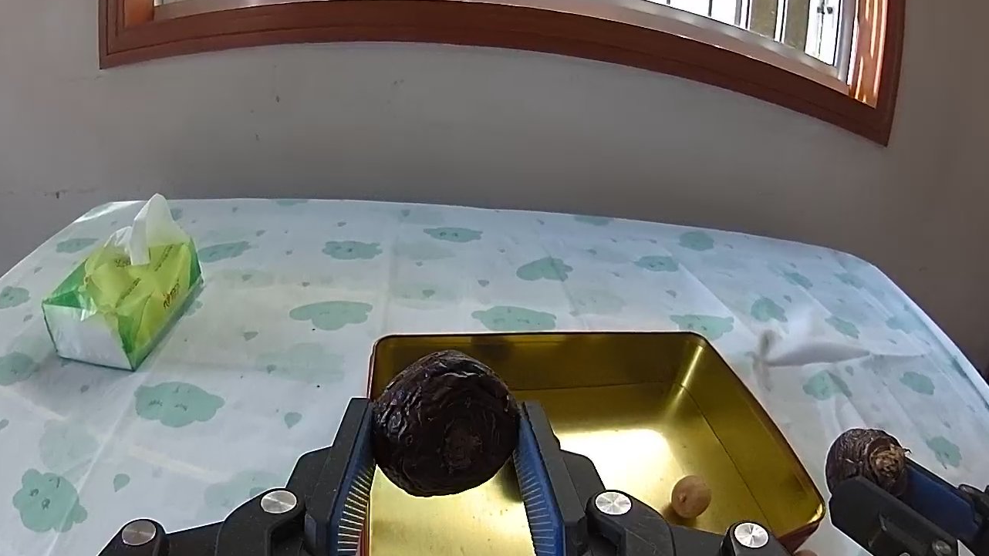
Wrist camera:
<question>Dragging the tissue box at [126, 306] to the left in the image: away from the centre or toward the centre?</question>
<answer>away from the centre</answer>
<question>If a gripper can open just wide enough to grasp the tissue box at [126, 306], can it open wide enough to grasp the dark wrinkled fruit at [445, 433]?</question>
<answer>yes</answer>
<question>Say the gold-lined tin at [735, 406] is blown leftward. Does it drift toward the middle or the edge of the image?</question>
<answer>the middle</answer>
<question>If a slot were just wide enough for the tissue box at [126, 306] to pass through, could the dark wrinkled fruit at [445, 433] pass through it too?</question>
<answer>yes</answer>
